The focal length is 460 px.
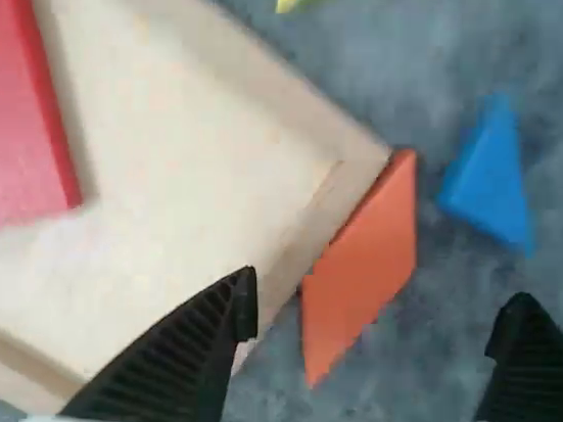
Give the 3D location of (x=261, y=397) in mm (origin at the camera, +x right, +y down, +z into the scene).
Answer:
(-7, 61, 152)

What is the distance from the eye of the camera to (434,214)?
0.142 meters

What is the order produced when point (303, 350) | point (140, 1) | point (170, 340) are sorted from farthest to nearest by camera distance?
point (303, 350) > point (140, 1) > point (170, 340)

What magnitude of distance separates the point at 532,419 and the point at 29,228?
0.131 meters

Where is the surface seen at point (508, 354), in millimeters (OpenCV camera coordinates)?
(46, 29, 93)

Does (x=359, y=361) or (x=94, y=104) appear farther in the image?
(x=359, y=361)

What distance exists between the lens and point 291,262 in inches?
5.33

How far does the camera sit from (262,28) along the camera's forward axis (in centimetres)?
12.7

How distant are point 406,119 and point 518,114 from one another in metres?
0.034

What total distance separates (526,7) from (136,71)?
111 mm

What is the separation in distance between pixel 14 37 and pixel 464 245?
139 mm

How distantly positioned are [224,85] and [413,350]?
0.339 ft

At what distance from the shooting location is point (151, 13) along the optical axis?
121 millimetres

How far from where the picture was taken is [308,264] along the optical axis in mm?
135

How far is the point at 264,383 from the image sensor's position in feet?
0.494

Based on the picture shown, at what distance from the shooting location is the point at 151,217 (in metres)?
0.135

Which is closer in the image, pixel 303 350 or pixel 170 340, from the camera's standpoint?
pixel 170 340

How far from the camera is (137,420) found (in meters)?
0.079

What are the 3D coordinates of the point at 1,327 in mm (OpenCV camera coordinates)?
(-84, 35, 139)

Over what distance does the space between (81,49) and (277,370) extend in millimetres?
111

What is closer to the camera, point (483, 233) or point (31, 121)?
point (31, 121)

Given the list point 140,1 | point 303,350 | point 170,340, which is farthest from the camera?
point 303,350

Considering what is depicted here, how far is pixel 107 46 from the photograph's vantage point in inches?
4.90
